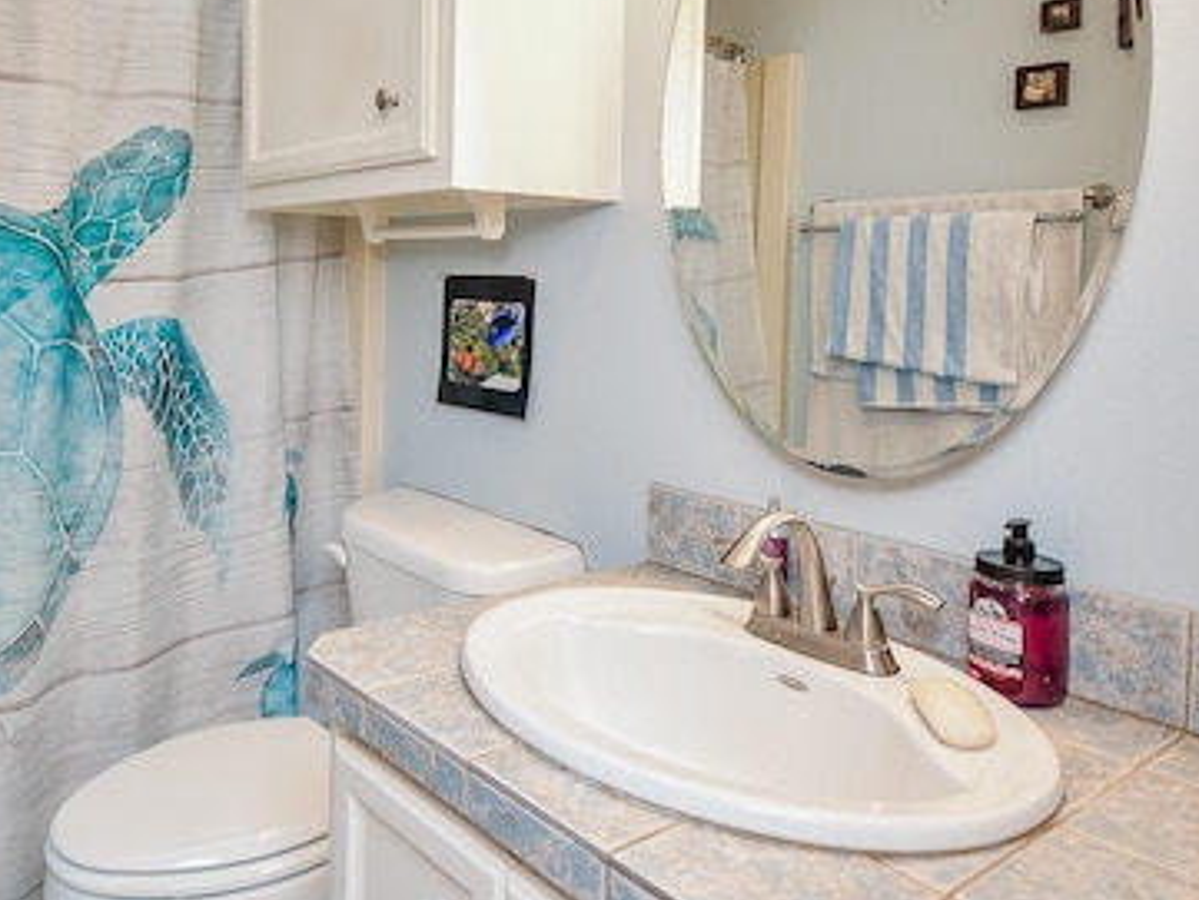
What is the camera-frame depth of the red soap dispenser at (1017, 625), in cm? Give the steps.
Edges: (1021, 517), (1019, 707)
Real size across the view ≈ 17.6 cm
Size in pixels = √((1021 − 1019)² + (707 − 517)²) = 190 px
Focal length ≈ 920 px
Depth = focal length × real size ÷ size in pixels = 920 × 17.6 ÷ 190 = 85.2 cm
